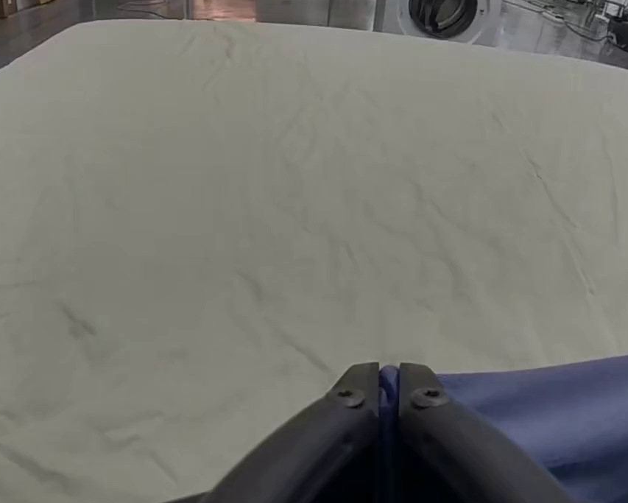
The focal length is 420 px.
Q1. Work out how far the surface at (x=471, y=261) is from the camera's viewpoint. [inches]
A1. Maybe 13.9 in.

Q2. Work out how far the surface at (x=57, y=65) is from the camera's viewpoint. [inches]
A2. Maybe 26.5 in.

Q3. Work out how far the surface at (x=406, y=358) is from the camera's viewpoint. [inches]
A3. Maybe 11.3 in.

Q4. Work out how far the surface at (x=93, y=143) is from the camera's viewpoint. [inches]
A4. Maybe 18.6 in.

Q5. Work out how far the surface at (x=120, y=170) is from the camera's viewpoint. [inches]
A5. Maybe 17.1 in.

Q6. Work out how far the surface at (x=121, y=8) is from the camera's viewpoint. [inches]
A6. Maybe 138.7 in.

